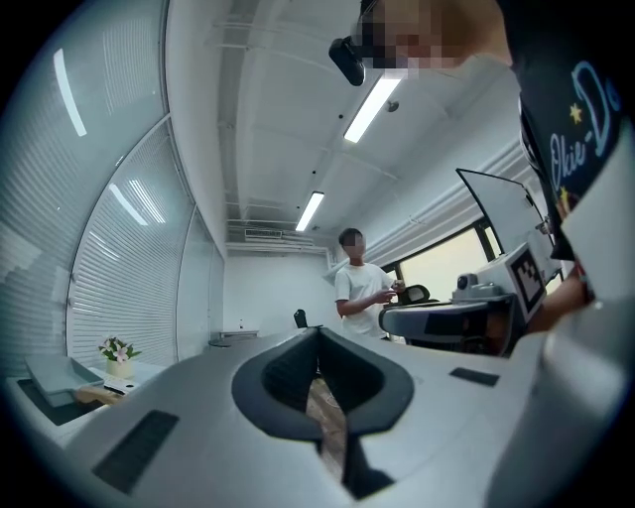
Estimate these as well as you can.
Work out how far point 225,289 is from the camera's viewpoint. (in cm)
326.1 cm, roughly.
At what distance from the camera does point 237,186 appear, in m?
It's 2.524 m away.
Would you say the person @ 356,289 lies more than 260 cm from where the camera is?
no
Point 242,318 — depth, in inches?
It's 124.3 in away.
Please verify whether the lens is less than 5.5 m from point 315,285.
yes
